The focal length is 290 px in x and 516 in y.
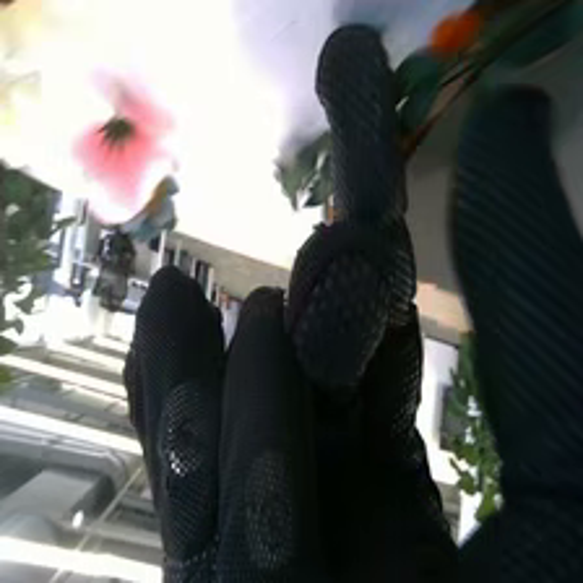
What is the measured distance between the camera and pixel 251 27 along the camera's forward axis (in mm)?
101

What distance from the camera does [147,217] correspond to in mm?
194

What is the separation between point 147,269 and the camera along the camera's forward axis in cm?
415.9

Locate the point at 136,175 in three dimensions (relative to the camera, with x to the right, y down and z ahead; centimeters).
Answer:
(-7.8, -3.1, 14.4)

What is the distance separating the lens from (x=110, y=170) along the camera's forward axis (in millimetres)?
141

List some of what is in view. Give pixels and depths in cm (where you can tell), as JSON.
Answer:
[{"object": "pink flower", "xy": [121, 134], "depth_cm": 14.6}, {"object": "orange bloom", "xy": [456, 32]}]

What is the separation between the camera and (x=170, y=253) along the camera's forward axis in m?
4.364

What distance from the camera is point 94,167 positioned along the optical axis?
14.1cm

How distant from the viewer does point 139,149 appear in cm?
14.8

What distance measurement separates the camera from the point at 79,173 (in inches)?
5.55

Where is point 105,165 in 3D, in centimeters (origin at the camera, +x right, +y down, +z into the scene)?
(-9.1, -3.3, 14.1)
